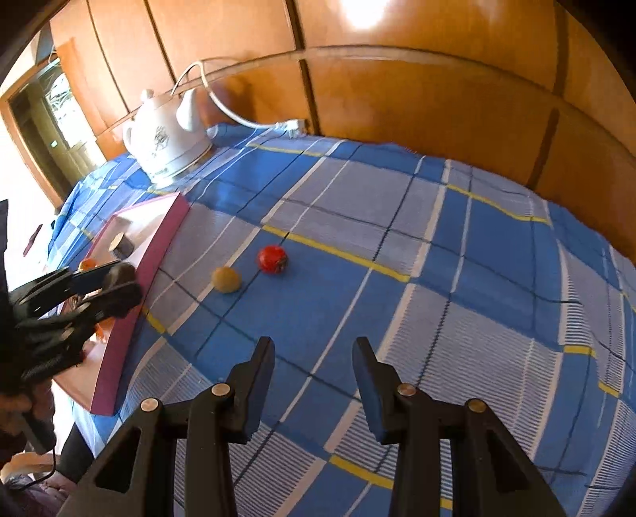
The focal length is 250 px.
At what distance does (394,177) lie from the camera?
281 millimetres

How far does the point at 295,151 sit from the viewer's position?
0.35 m

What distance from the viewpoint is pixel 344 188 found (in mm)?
282

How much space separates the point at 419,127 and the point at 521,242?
0.22m

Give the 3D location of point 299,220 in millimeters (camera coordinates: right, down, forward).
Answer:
(-14, -63, 263)

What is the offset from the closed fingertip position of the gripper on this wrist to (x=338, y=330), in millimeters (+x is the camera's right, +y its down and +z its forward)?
(19, 5, 61)

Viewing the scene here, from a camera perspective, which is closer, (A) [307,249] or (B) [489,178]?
(A) [307,249]

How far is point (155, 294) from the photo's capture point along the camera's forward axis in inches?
8.83

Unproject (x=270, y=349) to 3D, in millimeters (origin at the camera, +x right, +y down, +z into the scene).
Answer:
(-20, 33, 108)

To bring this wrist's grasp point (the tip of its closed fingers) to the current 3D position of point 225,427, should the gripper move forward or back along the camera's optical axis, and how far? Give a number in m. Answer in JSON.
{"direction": "back", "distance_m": 0.069}

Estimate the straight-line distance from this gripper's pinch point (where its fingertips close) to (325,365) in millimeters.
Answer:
56

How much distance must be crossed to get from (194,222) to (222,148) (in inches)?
9.01

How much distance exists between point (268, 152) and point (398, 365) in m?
0.36

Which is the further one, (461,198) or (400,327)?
(461,198)

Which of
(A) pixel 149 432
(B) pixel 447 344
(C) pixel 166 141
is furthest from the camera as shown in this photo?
(C) pixel 166 141

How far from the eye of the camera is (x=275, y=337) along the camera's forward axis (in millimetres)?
195

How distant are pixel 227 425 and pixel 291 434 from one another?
0.362 ft

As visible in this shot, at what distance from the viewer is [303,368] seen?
177 millimetres

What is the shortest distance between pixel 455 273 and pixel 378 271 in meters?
0.07

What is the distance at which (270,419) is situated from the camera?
0.16 m

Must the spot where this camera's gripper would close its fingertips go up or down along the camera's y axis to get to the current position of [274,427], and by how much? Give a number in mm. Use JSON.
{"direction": "down", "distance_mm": 73}

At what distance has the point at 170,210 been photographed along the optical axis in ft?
0.89

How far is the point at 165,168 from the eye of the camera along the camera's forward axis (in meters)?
0.36

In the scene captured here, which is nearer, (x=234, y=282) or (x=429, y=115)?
(x=234, y=282)

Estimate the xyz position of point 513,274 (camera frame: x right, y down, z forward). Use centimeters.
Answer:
(20.0, -0.4, 18.3)

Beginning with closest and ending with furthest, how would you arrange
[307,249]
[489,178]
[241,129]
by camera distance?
[307,249] < [489,178] < [241,129]

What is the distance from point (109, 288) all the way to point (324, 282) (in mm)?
175
